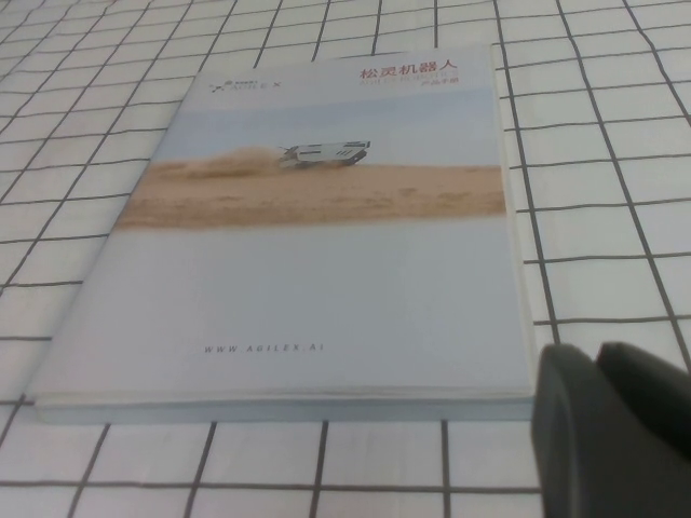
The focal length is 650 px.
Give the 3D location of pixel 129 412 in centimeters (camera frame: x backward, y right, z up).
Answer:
(-29.0, -9.2, -6.5)

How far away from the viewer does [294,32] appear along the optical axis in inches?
22.37

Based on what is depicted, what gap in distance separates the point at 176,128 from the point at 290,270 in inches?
7.33

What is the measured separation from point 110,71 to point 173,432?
406 millimetres

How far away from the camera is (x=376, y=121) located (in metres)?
0.419

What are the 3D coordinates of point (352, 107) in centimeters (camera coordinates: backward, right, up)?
(-43.8, 1.1, 10.7)

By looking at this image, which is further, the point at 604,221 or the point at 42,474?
the point at 604,221

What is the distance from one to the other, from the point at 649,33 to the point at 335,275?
311mm

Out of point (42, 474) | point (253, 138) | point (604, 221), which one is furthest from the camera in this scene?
point (253, 138)

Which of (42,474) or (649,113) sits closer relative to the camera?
(42,474)

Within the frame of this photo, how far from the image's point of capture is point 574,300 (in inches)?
11.64

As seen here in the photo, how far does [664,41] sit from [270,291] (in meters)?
0.334

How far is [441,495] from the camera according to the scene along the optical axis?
0.240 m

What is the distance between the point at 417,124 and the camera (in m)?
0.407

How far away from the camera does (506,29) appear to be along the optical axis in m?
0.504

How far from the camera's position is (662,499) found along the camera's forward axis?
67 mm

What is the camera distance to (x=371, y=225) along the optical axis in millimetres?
345

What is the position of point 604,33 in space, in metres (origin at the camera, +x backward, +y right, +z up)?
(-0.473, 0.192, 0.167)

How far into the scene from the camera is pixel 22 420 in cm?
30.6

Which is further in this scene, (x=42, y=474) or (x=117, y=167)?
(x=117, y=167)

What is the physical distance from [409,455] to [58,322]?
0.676ft

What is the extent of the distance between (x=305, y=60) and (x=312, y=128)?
0.411ft

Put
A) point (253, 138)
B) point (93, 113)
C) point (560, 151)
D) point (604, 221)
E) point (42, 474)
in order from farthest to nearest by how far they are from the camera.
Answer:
point (93, 113), point (253, 138), point (560, 151), point (604, 221), point (42, 474)
